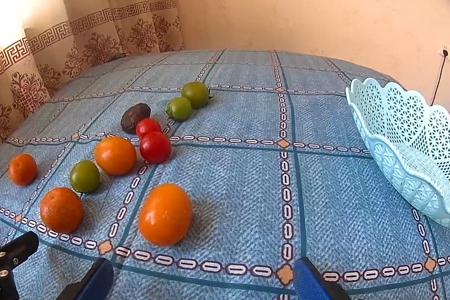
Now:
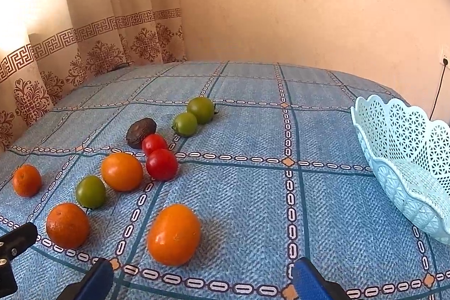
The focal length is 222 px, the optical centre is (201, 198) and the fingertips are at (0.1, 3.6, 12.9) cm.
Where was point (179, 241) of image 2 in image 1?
[169, 219]
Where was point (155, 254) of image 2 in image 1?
[146, 234]
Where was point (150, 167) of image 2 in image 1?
[143, 150]
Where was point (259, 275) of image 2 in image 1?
[253, 255]
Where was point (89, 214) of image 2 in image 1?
[83, 199]
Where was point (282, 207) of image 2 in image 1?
[277, 187]
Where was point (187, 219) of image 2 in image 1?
[178, 198]
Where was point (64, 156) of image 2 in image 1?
[60, 144]
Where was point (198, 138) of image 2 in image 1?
[192, 122]
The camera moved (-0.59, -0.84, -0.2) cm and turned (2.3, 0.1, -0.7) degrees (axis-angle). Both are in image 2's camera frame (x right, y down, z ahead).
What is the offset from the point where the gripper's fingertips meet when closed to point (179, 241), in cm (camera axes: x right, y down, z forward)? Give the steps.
Same point in image 1: (169, 219)
Lens distortion: small
Without the rotation = (169, 219) rotated by (-2.3, -0.1, 0.7) degrees = (168, 228)
Parallax in y = 228 - 241 = -13 px
Pixels from centre = 228 - 198 = 30 px
Depth = (focal length * move down - pixels from centre * move ahead) / parallax = (222 * (-0.84) - 30 * (-0.2)) / (-13) = (-186.48 - (-6)) / (-13) = -180.48 / (-13) = 13.9 cm
Right of the camera = (x - centre x) * depth / focal length = (179 - 201) * 13.9 / 222 = -1.4 cm
Down from the camera = (y - centre y) * depth / focal length = (241 - 198) * 13.9 / 222 = 2.7 cm
From the fingertips = (right, down, depth) - fingertips = (-1.4, 2.7, 13.9) - (0.1, 3.6, 12.9) = (-1.5, -0.9, 1.0) cm
Between the fingers? maybe
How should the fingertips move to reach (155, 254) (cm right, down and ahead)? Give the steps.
Same point in image 1: (146, 234)
Lens distortion: too large to triangulate
Estimated depth ≈ 13.4 cm
Right of the camera = (x - centre x) * depth / focal length = (155 - 201) * 13.4 / 222 = -2.8 cm
Down from the camera = (y - centre y) * depth / focal length = (254 - 198) * 13.4 / 222 = 3.4 cm
From the fingertips = (right, down, depth) - fingertips = (-2.8, 3.4, 13.4) - (0.1, 3.6, 12.9) = (-2.9, -0.2, 0.5) cm
Between the fingers? maybe
